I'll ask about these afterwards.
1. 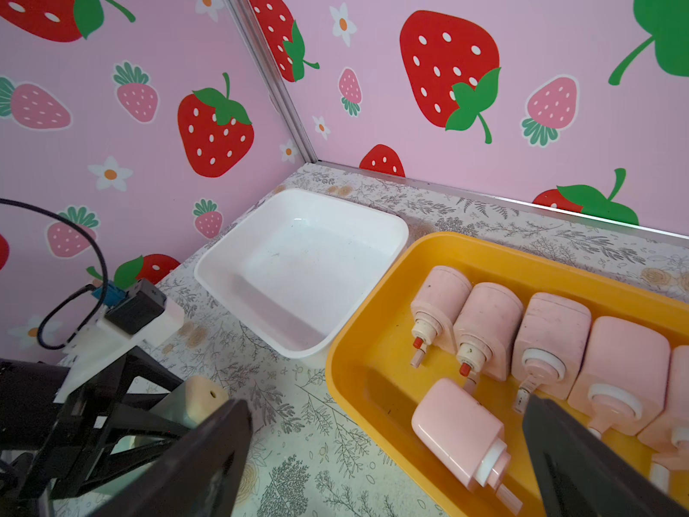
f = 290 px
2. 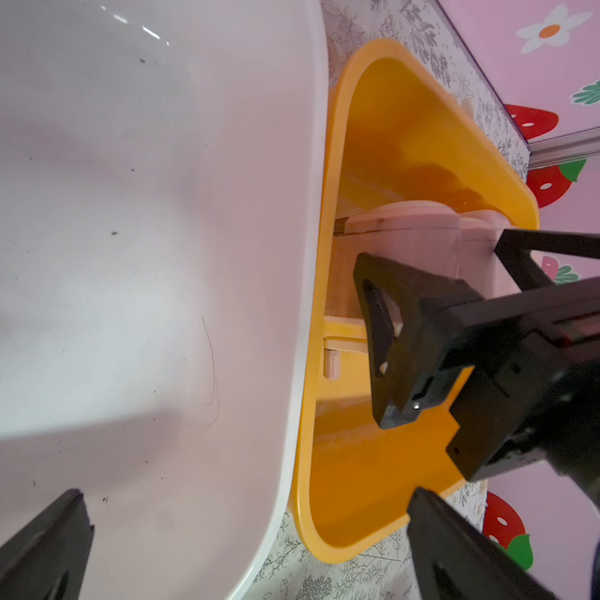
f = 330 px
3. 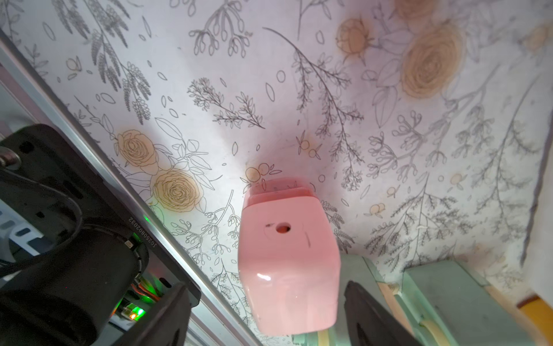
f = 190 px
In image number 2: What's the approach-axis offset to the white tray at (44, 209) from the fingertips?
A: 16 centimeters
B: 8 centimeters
B
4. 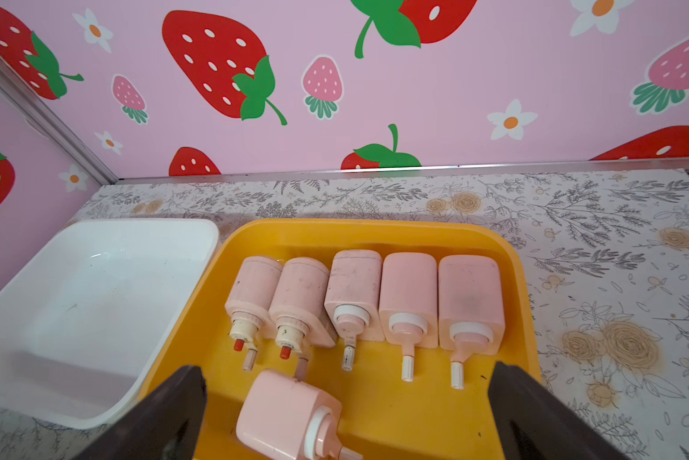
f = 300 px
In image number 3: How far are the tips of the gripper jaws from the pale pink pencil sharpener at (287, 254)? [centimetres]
2 centimeters
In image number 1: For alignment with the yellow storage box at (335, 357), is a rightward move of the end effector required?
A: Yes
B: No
B
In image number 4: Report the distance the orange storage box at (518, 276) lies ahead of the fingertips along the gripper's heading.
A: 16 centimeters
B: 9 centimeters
A
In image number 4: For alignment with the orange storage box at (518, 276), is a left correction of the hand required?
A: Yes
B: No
B
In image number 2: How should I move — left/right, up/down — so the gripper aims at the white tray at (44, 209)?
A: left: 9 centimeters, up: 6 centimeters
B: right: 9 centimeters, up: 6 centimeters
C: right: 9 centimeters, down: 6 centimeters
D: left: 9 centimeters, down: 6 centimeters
A
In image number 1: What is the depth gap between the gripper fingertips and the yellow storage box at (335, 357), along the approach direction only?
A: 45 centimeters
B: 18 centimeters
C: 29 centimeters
B
